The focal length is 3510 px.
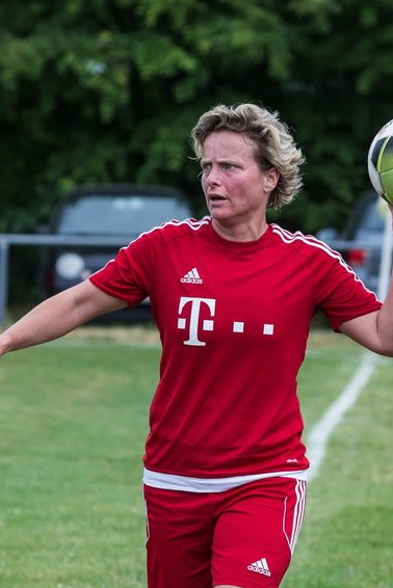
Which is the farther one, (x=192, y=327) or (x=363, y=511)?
(x=363, y=511)

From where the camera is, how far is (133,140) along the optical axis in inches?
1963

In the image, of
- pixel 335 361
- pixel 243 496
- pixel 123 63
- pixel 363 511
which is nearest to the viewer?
pixel 243 496

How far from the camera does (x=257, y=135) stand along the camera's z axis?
9839 millimetres

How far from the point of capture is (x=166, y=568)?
32.0 ft

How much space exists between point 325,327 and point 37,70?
5598mm

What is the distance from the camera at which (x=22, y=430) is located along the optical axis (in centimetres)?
2599

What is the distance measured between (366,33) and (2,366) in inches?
598

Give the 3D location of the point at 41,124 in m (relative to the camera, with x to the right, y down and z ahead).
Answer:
(-2.23, -2.44, 50.47)

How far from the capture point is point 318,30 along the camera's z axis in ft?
158

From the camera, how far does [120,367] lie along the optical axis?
115ft

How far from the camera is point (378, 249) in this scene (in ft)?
131

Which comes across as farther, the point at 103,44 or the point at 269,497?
the point at 103,44

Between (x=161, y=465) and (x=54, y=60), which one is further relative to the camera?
(x=54, y=60)

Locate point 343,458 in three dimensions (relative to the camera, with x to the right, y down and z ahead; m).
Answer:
(1.00, 1.12, 23.79)

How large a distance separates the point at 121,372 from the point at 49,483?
12.8 m

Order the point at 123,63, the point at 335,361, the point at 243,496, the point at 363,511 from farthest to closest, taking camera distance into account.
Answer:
the point at 123,63, the point at 335,361, the point at 363,511, the point at 243,496

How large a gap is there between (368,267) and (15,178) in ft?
48.4

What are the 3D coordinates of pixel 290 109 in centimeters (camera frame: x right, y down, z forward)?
(138, -270, 5136)

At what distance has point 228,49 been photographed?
47.3 m

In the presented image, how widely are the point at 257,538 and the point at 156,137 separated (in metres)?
40.1

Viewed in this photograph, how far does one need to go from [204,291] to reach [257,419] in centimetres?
39

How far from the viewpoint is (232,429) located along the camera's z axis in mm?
9637
